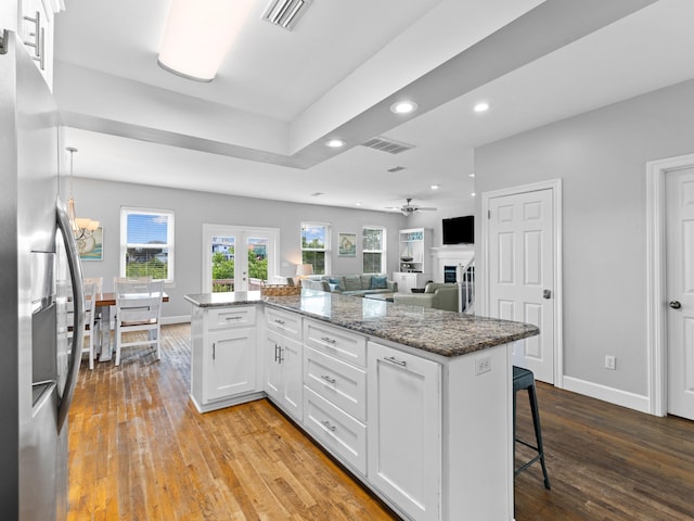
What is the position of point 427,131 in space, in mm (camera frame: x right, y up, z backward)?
(874, 1390, -3711)

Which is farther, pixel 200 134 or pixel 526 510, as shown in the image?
pixel 200 134

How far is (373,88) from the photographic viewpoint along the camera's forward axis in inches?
92.3

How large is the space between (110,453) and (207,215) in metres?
5.57

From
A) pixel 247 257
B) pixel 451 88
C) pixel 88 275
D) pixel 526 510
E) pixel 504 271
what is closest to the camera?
pixel 526 510

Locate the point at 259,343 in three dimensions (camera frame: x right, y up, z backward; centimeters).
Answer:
(-78, -74, -307)

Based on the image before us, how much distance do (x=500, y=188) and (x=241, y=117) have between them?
2.82m

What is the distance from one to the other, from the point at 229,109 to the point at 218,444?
8.92 feet

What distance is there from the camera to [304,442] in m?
2.38

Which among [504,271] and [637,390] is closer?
[637,390]

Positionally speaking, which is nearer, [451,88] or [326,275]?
[451,88]

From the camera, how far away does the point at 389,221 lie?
33.7ft

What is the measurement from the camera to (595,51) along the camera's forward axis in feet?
7.61

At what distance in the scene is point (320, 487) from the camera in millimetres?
1911

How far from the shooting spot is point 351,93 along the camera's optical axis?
8.39ft

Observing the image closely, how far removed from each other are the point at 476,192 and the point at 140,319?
14.3ft

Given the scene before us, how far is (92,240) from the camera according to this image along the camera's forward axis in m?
6.08

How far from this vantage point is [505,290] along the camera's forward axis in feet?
12.5

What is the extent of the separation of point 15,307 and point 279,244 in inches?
299

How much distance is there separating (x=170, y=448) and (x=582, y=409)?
10.6ft

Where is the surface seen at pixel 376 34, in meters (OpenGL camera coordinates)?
(0.19, 1.40, -2.13)

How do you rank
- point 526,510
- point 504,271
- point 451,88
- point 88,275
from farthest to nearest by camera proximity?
point 88,275
point 504,271
point 451,88
point 526,510

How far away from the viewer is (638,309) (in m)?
2.93
